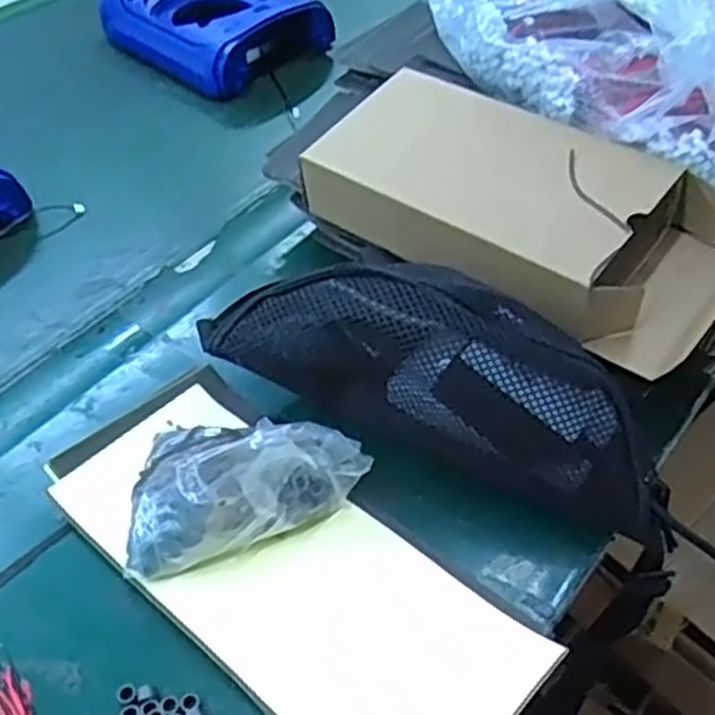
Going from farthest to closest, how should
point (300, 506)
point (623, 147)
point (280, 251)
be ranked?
point (280, 251)
point (623, 147)
point (300, 506)

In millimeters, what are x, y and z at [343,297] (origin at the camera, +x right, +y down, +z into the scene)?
(-8, -36, 494)

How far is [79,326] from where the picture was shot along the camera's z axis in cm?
61.4

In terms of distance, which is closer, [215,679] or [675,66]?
[215,679]

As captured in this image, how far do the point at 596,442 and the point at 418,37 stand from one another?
0.398m

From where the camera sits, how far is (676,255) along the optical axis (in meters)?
0.549

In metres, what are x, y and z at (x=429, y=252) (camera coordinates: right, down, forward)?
(0.050, -0.072, 0.566)

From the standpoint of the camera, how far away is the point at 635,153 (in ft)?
1.767

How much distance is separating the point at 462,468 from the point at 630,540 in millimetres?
107

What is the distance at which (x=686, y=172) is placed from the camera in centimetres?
53.2

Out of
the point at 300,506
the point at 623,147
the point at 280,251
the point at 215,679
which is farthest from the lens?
the point at 280,251

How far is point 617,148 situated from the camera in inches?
21.40

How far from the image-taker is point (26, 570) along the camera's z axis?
47.0cm

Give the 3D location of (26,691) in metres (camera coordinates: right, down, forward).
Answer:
(-0.175, 0.176, 0.422)

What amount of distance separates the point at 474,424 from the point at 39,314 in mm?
356

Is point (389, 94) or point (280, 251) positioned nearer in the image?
point (389, 94)

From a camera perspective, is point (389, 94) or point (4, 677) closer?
point (4, 677)

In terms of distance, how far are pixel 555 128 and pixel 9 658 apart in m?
0.470

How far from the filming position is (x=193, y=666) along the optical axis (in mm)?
425

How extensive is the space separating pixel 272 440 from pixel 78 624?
153 millimetres

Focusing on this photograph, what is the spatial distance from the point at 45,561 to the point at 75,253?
0.294m

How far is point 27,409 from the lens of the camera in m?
0.560

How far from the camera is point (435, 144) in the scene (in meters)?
0.562
